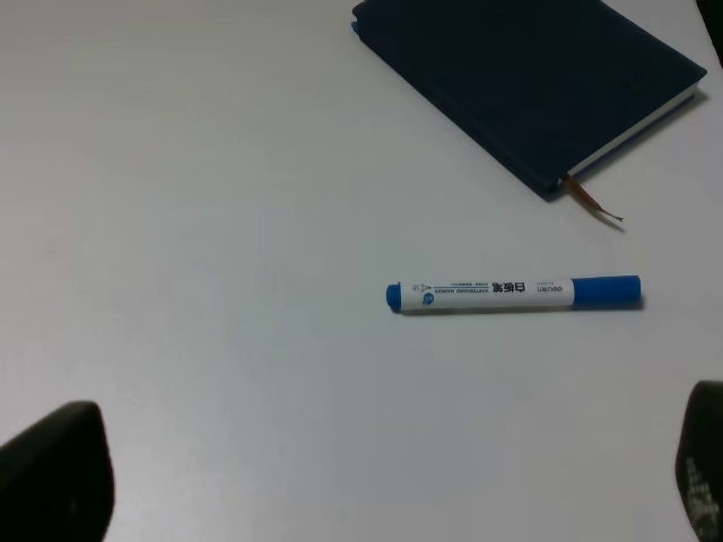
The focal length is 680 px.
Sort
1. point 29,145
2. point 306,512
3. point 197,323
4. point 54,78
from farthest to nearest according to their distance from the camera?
point 54,78, point 29,145, point 197,323, point 306,512

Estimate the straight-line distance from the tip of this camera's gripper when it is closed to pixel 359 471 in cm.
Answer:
22.7

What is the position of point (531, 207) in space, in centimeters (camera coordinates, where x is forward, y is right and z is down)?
(43.3, 10.4, -4.3)

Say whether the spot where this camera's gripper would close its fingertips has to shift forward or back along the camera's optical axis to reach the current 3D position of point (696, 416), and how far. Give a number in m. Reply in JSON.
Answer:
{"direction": "back", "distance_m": 0.021}

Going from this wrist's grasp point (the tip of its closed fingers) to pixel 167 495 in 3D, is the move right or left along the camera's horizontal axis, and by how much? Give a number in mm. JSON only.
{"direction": "left", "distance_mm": 37}

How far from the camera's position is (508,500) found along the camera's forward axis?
333mm

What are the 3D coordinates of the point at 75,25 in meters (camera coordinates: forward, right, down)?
(0.529, -0.223, -0.192)

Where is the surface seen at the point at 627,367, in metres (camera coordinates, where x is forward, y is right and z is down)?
(0.373, 0.141, 0.050)

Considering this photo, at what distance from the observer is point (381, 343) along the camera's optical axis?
37.9 cm

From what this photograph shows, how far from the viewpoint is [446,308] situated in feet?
1.28

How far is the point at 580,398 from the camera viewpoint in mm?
363

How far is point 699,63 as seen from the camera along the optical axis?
510 mm

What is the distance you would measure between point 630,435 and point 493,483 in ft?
0.80

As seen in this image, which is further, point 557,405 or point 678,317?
point 678,317

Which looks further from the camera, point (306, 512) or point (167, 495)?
point (306, 512)

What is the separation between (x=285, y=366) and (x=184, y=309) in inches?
2.74

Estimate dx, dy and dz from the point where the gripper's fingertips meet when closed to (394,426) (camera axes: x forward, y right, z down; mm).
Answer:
(230, 11, 48)

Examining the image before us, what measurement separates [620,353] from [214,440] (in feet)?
0.73

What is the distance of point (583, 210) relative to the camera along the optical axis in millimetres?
432

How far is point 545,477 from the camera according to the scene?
340mm

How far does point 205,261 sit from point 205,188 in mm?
58

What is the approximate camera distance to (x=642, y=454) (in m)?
0.10

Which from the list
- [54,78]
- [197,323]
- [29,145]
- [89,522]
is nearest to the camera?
[89,522]

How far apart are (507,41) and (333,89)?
13.0cm

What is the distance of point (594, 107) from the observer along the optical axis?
45.9 cm

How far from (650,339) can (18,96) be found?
446 mm

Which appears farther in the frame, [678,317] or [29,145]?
[29,145]
